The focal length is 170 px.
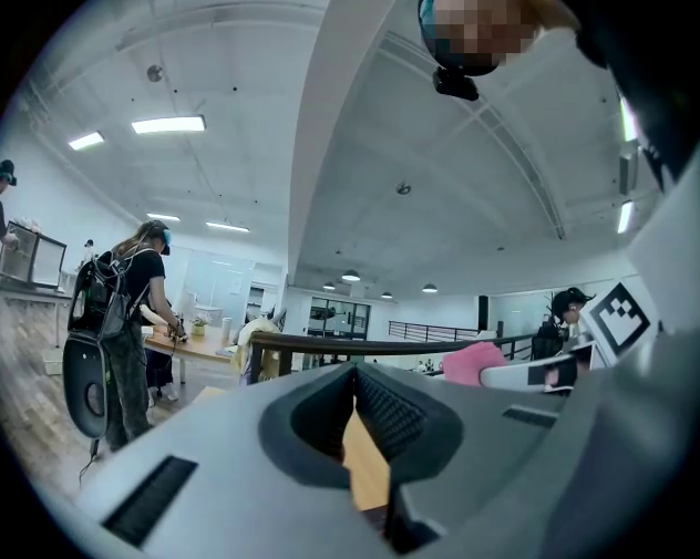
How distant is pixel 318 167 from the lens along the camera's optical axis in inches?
43.37

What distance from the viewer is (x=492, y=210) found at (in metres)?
2.59

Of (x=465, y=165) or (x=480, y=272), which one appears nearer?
(x=465, y=165)

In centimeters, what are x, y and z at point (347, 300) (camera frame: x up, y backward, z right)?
(-90.7, -709.7, -11.9)

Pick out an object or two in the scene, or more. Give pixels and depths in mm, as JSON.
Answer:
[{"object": "cloth", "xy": [479, 361], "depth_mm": 160}]

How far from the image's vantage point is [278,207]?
3.86m

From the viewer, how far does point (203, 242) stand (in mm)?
4231

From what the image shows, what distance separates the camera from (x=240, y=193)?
3.36 meters

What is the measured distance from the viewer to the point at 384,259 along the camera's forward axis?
17.463 ft

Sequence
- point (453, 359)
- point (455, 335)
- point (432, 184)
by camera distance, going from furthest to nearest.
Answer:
point (455, 335) → point (432, 184) → point (453, 359)

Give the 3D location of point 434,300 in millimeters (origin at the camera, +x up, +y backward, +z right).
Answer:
(-842, -6195, 3373)

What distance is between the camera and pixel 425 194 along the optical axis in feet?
8.83

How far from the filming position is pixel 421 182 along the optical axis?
96.69 inches

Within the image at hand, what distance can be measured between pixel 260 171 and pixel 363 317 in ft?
20.27

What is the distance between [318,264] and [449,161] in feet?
16.43

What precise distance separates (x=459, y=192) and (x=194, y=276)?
691.5 cm

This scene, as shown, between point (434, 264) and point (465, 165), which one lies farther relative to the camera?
point (434, 264)

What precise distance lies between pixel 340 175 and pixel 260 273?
4.02 m
